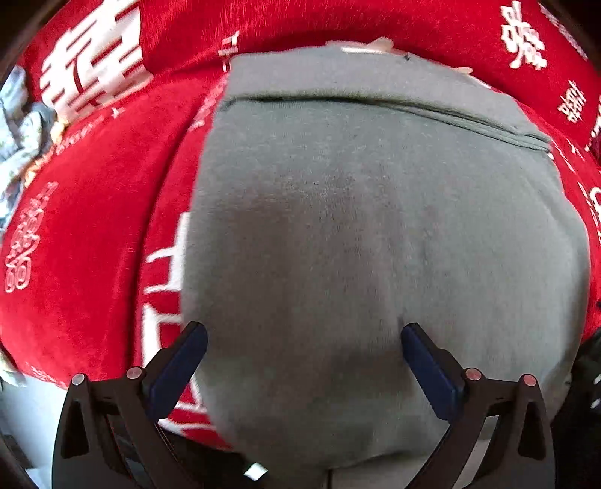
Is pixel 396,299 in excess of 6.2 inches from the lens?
no

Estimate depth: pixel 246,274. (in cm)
11.9 centimetres

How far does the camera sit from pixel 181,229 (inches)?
5.9 inches

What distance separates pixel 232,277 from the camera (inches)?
4.7 inches

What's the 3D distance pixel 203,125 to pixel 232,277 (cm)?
19.9 centimetres

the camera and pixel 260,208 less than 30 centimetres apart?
yes

